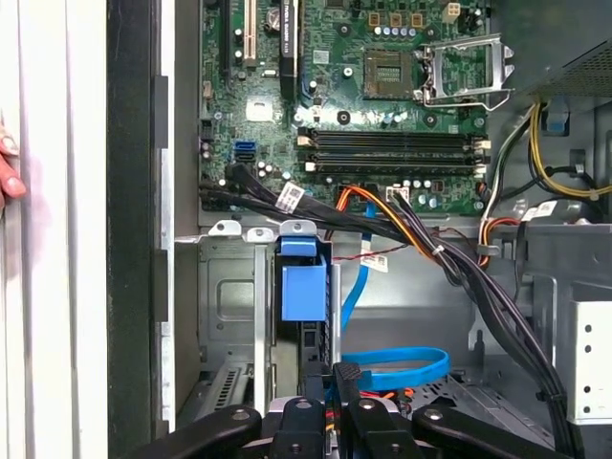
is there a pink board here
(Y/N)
N
Find the green circuit board and give the pixel.
382,105
camera to pixel 134,415 distance pls
16.1cm
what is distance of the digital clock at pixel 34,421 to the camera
not in the image
